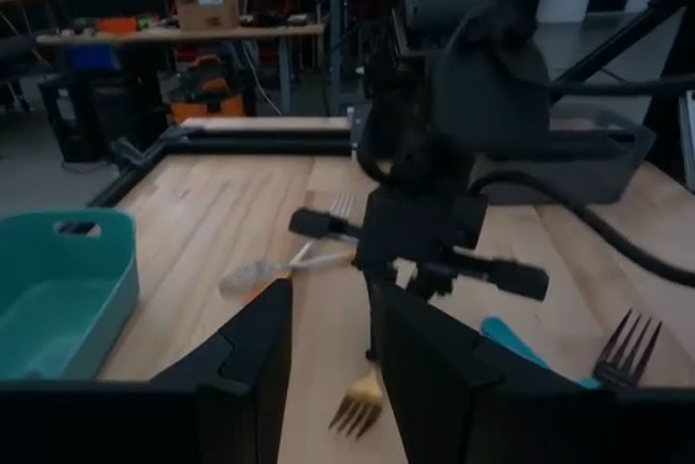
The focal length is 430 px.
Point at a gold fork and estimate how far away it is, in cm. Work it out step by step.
Pixel: (358, 412)
Edge pixels: (345, 394), (379, 411)
Size in the image = √((379 - 345)² + (411 - 394)²) = 38 px
True size ≈ 2.5 cm
Depth = focal length · true size / size in the image = 430 · 2.5 / 38 = 28.3 cm
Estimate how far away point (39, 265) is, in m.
0.406
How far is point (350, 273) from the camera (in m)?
0.417
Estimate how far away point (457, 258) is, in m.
0.291
